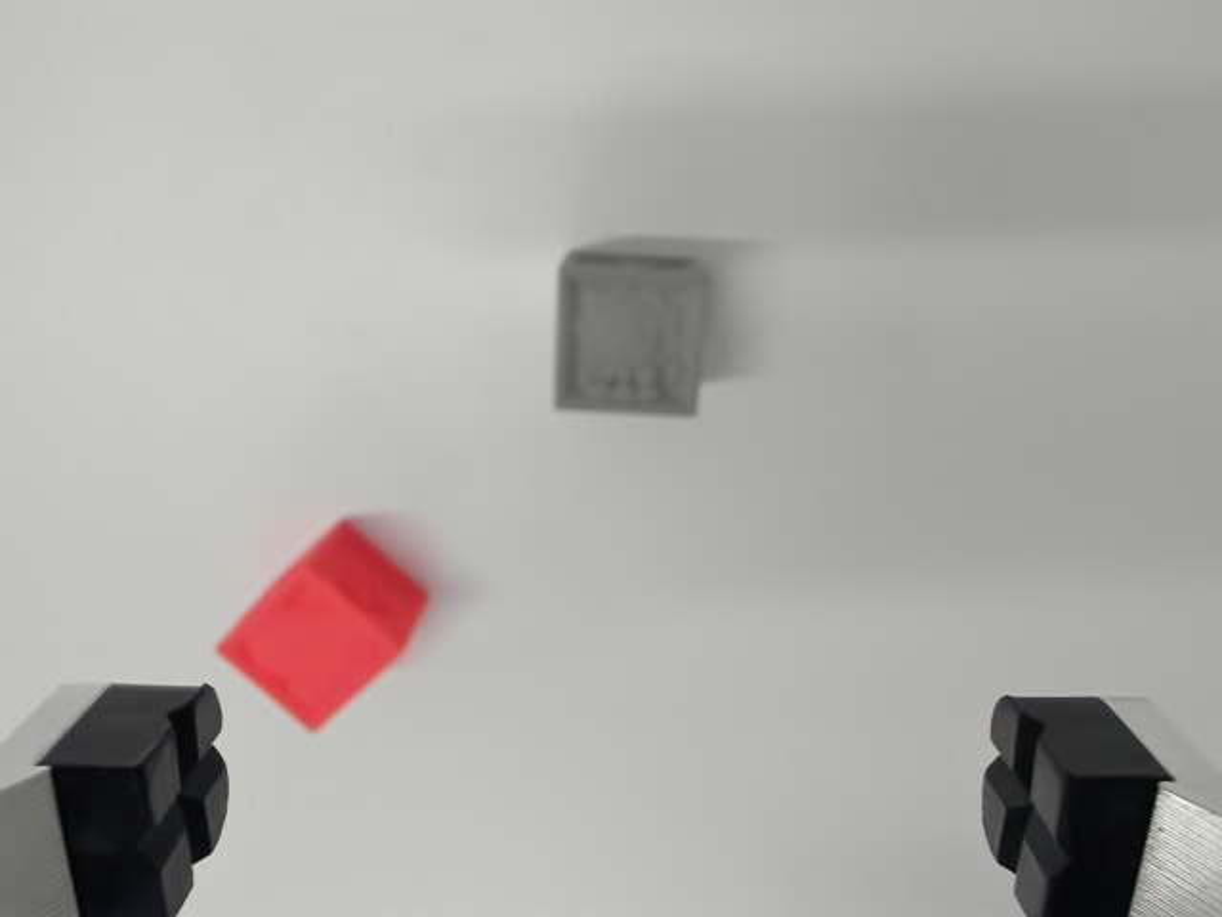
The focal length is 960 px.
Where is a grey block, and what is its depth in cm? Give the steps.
Location: (634, 310)
Edge pixels: (559, 328), (706, 336)
Size in the image = sqrt((706 - 559)**2 + (336 - 328)**2) = 147 px
Real size ~ 5.4 cm
Distance = focal length * real size / size in the image = 960 * 5.4 / 147 = 35.3 cm
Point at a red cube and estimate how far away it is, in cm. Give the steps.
Location: (340, 612)
Edge pixels: (264, 691), (391, 564)
Size in the image = sqrt((391 - 264)**2 + (691 - 564)**2) = 180 px
Real size ~ 7.2 cm
Distance = focal length * real size / size in the image = 960 * 7.2 / 180 = 38.4 cm
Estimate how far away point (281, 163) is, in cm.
38.8
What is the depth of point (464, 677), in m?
0.451
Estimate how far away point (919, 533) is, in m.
0.430
